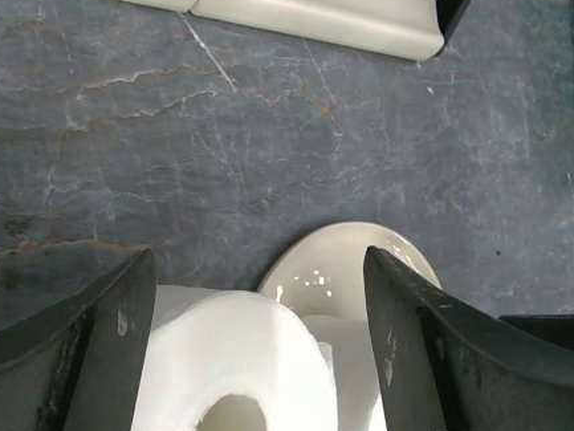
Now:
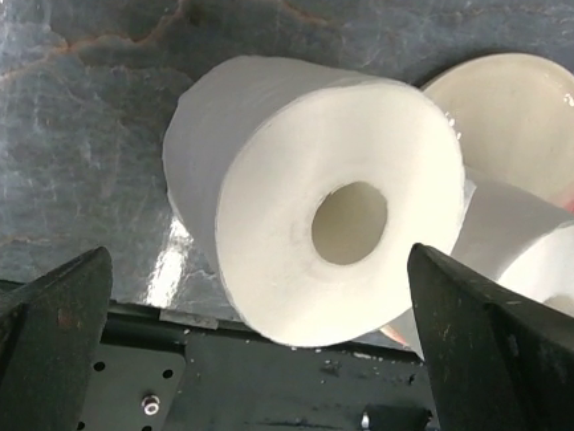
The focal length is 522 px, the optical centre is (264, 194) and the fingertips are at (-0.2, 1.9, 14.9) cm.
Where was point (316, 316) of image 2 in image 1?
out of view
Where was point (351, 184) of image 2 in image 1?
[218, 403]
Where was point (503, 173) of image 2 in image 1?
[357, 313]
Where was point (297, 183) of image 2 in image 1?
[166, 423]
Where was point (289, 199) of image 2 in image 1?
out of view
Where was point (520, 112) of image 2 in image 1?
[351, 265]
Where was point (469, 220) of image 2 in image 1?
[339, 376]
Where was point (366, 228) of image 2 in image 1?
out of view
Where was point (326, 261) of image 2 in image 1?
out of view
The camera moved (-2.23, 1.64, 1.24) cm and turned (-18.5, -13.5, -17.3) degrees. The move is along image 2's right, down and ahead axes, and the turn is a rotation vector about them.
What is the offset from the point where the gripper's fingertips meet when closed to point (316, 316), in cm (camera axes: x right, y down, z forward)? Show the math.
Match in image 1: out of view, so can't triangulate
Estimated depth: about 21.1 cm
Right of the camera = (x - centre x) * depth / focal length = (316 - 264) * 21.1 / 522 = 2.1 cm
Down from the camera = (y - centre y) * depth / focal length = (316 - 194) * 21.1 / 522 = 4.9 cm
From the fingertips = (right, down, depth) - fingertips = (2.1, 4.9, 21.1) - (-0.2, 1.9, 14.9) = (2.3, 3.0, 6.2) cm
Between the fingers? no
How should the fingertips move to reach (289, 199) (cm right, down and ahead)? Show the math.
Match in image 1: out of view, so can't triangulate
Estimated depth: about 18.9 cm
Right of the camera = (x - centre x) * depth / focal length = (289 - 264) * 18.9 / 522 = 0.9 cm
Down from the camera = (y - centre y) * depth / focal length = (199 - 194) * 18.9 / 522 = 0.2 cm
From the fingertips = (right, down, depth) - fingertips = (0.9, 0.2, 18.9) - (-0.2, 1.9, 14.9) = (1.1, -1.7, 4.0) cm
Between the fingers? no
